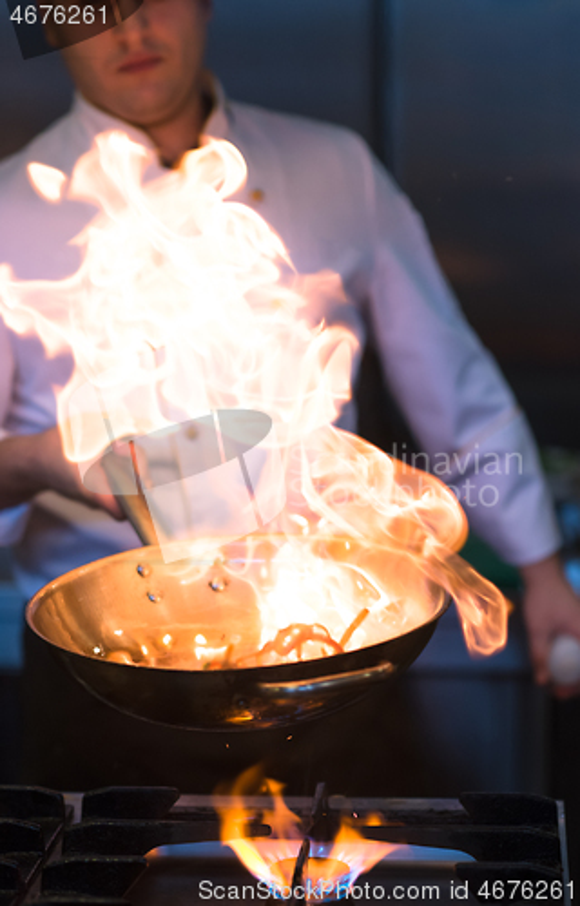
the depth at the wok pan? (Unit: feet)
3.3 feet.

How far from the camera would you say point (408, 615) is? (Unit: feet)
3.9 feet.

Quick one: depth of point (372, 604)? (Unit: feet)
4.0 feet.

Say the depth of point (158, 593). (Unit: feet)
4.0 feet.

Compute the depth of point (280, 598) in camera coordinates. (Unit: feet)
4.1 feet.

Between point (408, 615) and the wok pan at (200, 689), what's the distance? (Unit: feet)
0.8 feet.

